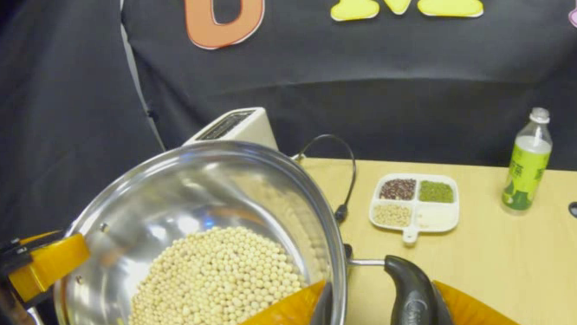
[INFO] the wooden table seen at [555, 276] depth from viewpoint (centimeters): 22.9
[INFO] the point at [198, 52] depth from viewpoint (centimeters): 72.5
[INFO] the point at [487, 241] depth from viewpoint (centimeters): 34.4
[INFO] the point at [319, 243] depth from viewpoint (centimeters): 16.6
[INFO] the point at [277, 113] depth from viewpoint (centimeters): 80.2
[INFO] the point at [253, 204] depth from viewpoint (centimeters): 23.9
